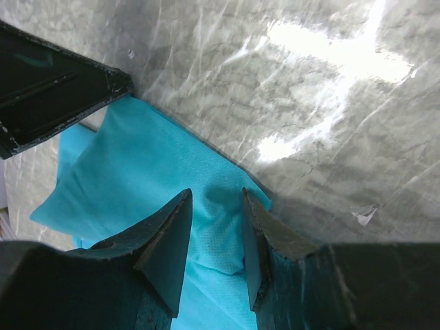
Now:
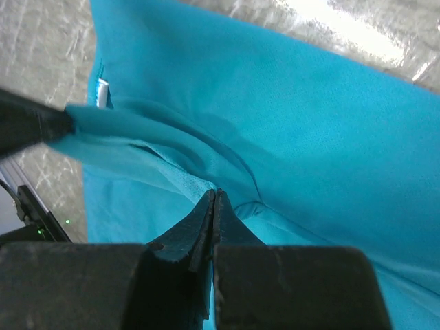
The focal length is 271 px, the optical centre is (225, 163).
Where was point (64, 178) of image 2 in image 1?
hidden
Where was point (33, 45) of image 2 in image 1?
[33, 166]
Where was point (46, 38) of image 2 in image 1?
[42, 163]
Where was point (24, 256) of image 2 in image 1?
on the gripper
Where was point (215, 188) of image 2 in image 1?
moved
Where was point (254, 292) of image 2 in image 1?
on the gripper
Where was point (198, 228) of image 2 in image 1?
on the gripper
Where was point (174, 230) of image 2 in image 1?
on the gripper
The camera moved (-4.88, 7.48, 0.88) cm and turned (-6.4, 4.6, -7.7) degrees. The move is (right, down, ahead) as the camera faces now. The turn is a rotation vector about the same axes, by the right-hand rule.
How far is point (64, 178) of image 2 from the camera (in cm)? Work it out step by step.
Match in image 1: hidden, so can't triangulate
Depth ≈ 36.3 cm
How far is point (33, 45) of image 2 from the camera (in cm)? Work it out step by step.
Match in image 1: (33, 166)
Lens distortion: small
Without the rotation = (33, 166) rotated by (6.4, -4.6, 7.7) degrees = (0, 106)
Disparity in y = 106 - 45 = 61 px
Pixels from centre = 106 - 163 = -57 px
Depth = (focal length * move down - pixels from centre * move ahead) / disparity = (271 * 7.48 - (-57) * 0.88) / 61 = (2027.08 - (-50.16)) / 61 = 2077.24 / 61 = 34.1 cm
